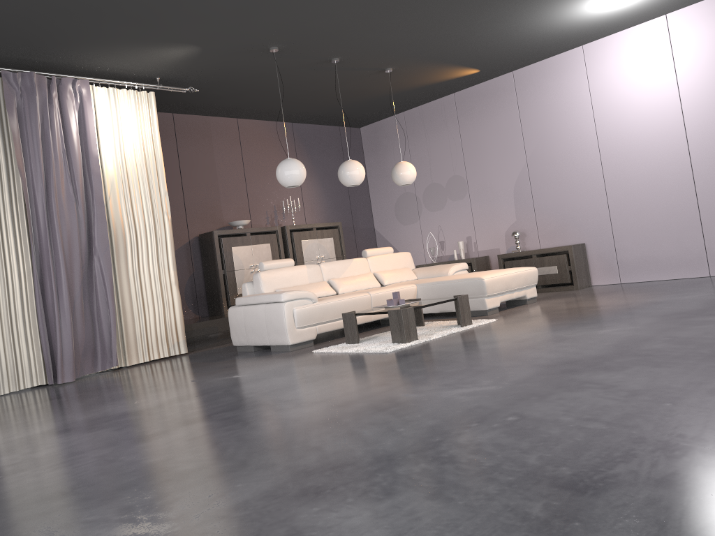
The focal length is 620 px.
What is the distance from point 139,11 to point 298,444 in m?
4.07

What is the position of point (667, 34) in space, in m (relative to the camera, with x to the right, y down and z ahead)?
(3.52, -2.30, 7.01)

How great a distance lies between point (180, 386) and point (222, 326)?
8.89 ft

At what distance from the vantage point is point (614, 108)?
749 centimetres

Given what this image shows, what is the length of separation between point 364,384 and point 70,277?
350 cm

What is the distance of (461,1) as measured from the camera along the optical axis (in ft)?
19.1

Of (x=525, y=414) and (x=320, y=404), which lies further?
(x=320, y=404)

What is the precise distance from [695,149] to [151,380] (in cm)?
613

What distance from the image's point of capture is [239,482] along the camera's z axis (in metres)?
2.10

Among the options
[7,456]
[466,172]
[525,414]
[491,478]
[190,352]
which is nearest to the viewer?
[491,478]

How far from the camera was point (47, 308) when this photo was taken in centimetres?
555

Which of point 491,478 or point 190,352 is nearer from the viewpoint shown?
point 491,478

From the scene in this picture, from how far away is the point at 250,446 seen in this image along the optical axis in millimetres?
2538

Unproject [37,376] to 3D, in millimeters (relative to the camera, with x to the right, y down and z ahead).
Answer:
(-2872, 1248, 5548)

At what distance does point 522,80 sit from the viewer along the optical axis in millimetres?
8336

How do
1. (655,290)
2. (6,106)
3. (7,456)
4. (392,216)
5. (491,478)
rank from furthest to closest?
(392,216) → (655,290) → (6,106) → (7,456) → (491,478)

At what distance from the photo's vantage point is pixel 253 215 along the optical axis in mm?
8809

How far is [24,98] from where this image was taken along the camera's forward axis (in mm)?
5629

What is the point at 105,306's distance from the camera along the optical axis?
5.92 metres

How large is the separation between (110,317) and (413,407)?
13.2 feet

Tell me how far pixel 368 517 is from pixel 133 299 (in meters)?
5.14

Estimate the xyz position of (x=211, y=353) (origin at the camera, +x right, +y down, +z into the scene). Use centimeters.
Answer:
(-149, 118, 631)

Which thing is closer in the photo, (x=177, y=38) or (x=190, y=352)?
(x=177, y=38)
